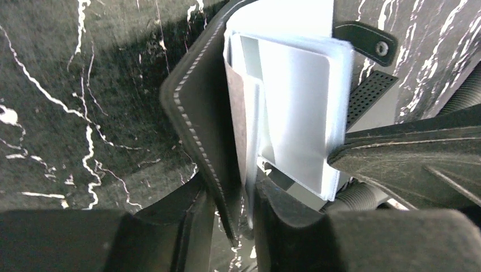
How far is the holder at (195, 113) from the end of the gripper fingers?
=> 76 millimeters.
